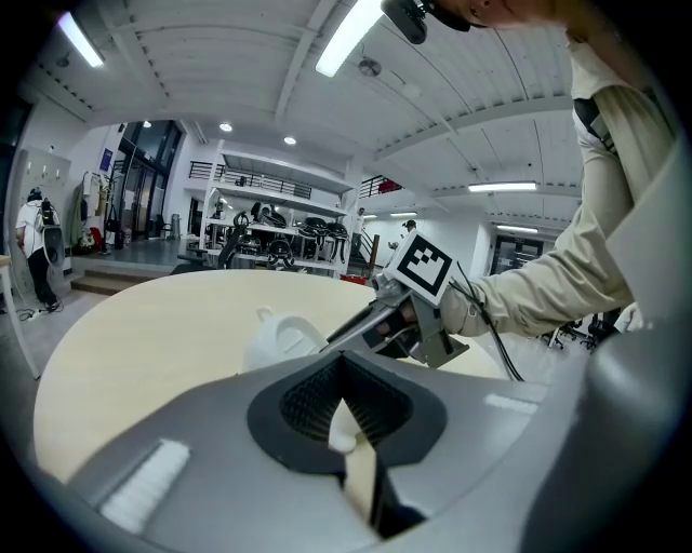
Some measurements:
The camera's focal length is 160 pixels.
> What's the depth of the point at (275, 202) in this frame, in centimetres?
It's about 220.3 cm away.
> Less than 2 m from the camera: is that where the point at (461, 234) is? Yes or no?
No.
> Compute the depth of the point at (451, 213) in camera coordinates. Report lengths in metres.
Approximately 4.215 m.
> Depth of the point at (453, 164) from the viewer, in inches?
Roughly 93.9 in from the viewpoint.
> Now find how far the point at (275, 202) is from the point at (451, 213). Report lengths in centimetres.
It comes to 475.5 cm.
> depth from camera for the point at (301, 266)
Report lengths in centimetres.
It's about 227.3 cm away.
